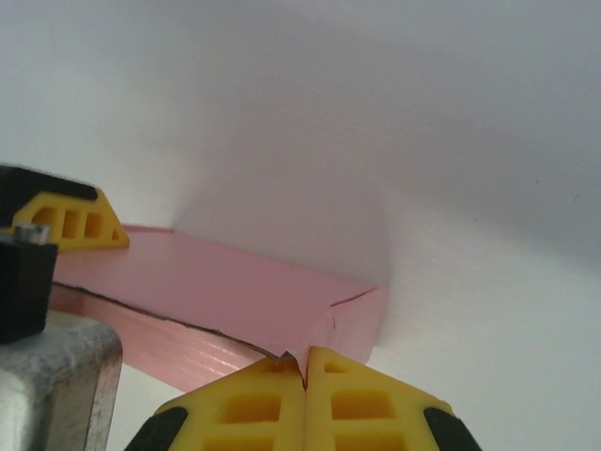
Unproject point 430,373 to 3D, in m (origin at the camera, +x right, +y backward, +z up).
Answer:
(0.068, -0.192, -0.078)

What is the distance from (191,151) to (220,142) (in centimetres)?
2.2

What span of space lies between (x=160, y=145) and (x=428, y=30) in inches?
7.30

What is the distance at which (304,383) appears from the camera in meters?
0.073

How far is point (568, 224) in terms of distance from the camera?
17.8 cm

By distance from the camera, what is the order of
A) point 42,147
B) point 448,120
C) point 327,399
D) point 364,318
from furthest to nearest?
point 42,147 > point 448,120 > point 364,318 > point 327,399

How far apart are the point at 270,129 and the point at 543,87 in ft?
0.493

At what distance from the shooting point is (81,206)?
0.142m

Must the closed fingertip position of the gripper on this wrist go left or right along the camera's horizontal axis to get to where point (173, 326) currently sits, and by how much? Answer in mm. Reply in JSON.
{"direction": "left", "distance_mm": 35}

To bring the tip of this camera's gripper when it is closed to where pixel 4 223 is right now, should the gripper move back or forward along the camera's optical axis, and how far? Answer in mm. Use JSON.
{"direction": "forward", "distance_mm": 21}

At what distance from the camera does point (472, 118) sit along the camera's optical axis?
19.5cm

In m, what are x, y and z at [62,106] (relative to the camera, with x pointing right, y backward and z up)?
(-0.189, -0.286, 0.093)

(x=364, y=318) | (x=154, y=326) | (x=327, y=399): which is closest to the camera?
(x=327, y=399)

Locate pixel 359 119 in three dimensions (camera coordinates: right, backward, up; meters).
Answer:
(0.033, -0.214, 0.061)

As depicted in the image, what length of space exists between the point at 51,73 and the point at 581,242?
38.1cm

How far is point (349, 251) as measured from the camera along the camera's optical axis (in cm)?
21.0

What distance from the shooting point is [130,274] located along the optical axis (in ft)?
0.414

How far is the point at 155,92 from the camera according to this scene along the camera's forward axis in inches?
10.22

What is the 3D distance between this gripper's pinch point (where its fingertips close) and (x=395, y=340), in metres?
0.119

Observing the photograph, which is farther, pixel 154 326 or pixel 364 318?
pixel 364 318

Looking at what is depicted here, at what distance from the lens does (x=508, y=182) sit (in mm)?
188

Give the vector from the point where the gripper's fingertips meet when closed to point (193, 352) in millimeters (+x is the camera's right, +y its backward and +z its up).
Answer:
(-30, -3, 2)

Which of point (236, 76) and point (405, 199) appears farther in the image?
point (236, 76)

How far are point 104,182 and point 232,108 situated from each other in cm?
11.2

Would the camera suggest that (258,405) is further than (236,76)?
No

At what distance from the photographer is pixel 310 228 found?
218mm

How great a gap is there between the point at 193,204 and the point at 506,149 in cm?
18.7
